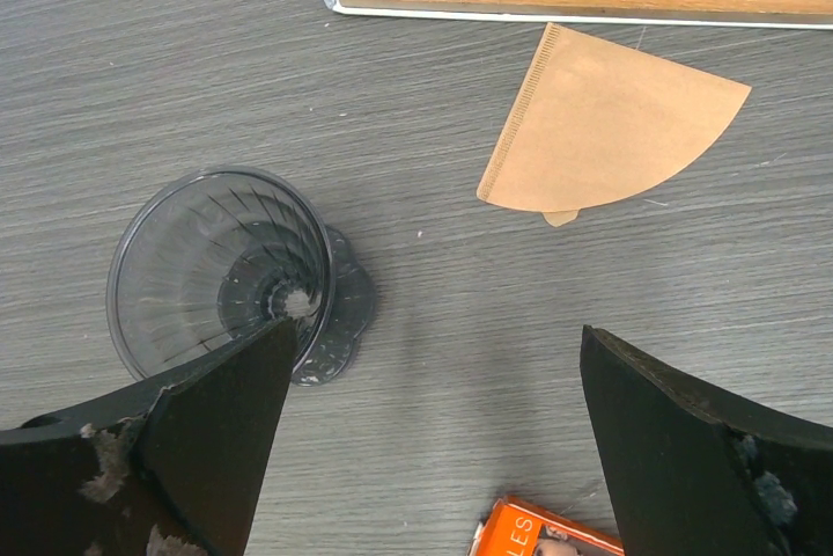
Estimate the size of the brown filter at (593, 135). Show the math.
Physical size ≈ 10.0 cm
Opposite edges: (512, 106), (683, 168)
Size in pixels = √((683 - 512)² + (168 - 106)²) = 182 px
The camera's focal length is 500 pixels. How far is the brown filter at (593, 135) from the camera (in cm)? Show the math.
Distance = focal length · physical size / size in pixels = 500 · 10.0 / 182 = 27.5 cm
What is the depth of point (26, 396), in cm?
30.9
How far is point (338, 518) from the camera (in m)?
0.269
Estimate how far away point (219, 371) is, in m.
0.103
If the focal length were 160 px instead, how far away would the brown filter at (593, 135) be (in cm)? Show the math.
Distance = focal length · physical size / size in pixels = 160 · 10.0 / 182 = 8.8 cm
